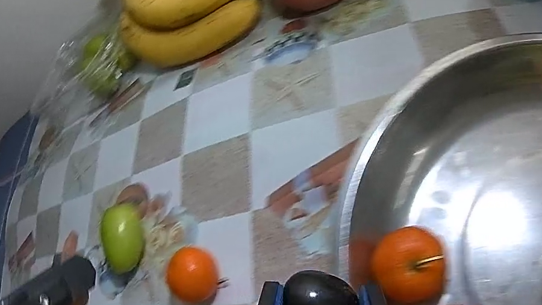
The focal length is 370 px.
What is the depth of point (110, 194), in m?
0.320
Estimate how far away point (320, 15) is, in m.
0.293
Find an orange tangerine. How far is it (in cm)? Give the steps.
Position in the image: (193, 273)
Opposite edges: (185, 246), (199, 303)
Apparent span = √((199 − 185)² + (303 − 246)²) = 59 px
True span ≈ 3.7 cm
Depth = focal length × true span ÷ apparent span = 370 × 3.7 ÷ 59 = 23.2 cm
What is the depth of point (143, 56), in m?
0.341
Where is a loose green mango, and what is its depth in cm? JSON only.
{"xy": [121, 236], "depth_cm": 25.4}
